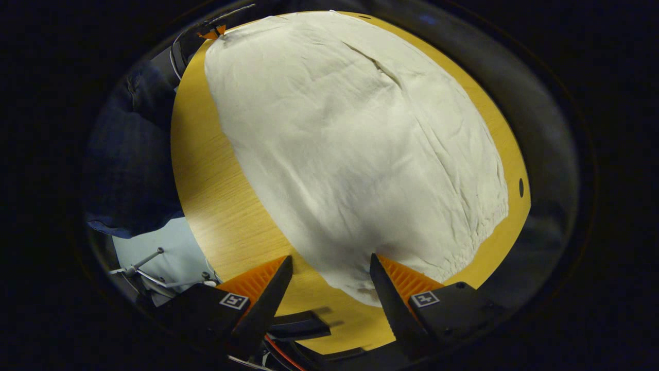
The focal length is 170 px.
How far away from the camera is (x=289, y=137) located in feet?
0.470

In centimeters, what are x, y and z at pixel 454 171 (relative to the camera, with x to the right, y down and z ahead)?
(14.7, -2.5, 15.4)

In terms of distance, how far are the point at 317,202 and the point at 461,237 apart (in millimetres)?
186

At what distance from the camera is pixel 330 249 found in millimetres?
150

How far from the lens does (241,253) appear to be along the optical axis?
151 millimetres

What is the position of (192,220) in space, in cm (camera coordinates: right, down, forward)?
(-17.0, 4.4, 14.7)

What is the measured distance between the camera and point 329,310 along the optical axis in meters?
0.160

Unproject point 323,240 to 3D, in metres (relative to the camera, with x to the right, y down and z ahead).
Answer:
(-0.007, 0.055, 0.150)

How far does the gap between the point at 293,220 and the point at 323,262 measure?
0.189 ft

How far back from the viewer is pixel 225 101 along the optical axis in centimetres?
14.2

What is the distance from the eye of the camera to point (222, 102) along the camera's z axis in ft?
0.466

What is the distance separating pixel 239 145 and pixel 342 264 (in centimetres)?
17.4

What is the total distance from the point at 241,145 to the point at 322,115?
89 millimetres

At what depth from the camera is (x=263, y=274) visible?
0.105 m

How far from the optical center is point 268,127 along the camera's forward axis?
0.143m

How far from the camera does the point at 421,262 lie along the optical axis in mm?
149

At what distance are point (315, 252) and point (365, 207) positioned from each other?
70 millimetres

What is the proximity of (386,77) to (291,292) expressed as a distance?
1.052 feet
